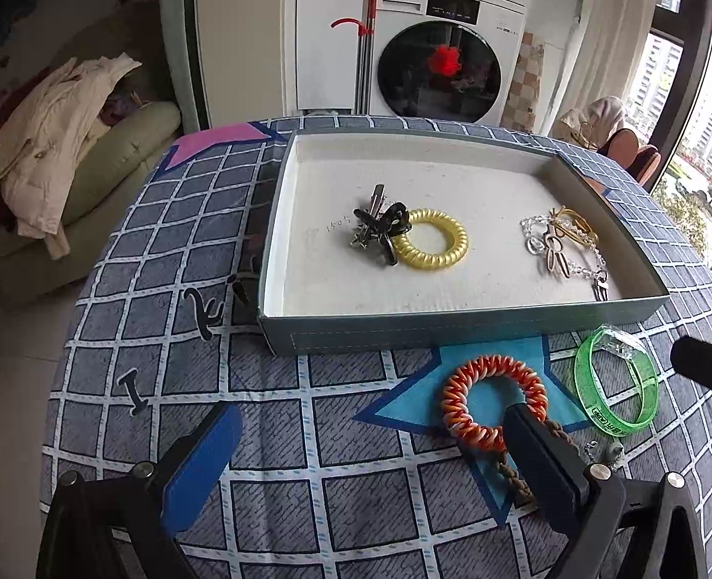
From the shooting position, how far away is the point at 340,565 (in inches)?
3.58

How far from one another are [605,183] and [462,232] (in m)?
0.347

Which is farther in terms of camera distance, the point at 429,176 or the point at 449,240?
the point at 429,176

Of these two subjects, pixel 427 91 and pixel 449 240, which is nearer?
pixel 449 240

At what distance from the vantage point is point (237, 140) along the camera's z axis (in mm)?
330

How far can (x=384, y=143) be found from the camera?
27.4cm

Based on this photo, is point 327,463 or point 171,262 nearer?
point 327,463

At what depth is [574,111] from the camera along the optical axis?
0.753 metres

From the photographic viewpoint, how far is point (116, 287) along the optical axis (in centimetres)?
18.5

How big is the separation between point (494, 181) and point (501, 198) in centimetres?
3.1

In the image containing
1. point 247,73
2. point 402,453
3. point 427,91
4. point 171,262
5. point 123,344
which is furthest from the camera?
point 427,91

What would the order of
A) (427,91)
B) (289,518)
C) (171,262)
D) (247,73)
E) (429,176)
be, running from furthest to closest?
(427,91) > (247,73) > (429,176) > (171,262) > (289,518)

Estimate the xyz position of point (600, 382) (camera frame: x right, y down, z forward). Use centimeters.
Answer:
(15.3, 5.5, 14.4)

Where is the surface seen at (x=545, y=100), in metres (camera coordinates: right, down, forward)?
(0.883, -0.932, 1.088)

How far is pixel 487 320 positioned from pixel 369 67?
101.7cm

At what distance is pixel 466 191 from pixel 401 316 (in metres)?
0.180

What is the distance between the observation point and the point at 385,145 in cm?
27.6

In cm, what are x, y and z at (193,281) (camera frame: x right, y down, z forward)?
(-10.8, -0.7, 18.8)

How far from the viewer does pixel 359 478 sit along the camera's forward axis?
0.386 ft

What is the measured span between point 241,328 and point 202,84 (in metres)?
0.971

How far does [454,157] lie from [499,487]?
0.946ft

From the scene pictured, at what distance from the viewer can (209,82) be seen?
73.0cm

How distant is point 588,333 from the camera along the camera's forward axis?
16.9cm
